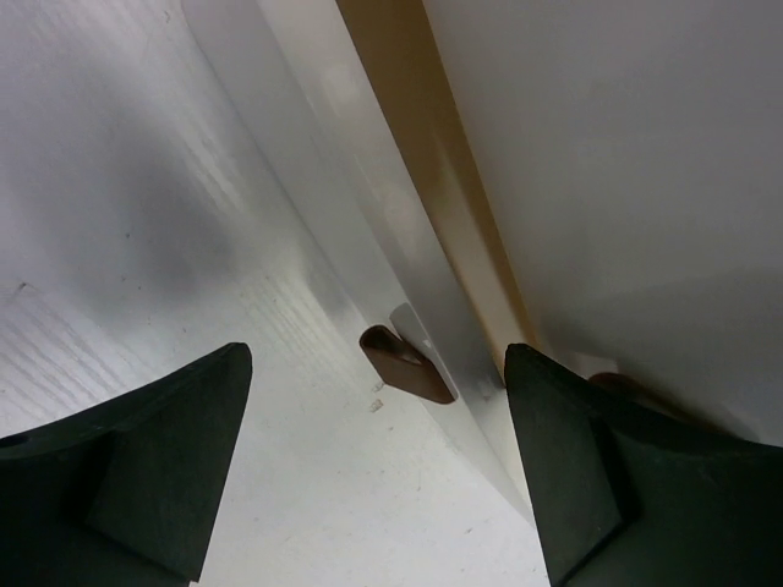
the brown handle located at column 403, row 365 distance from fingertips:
1.1 centimetres
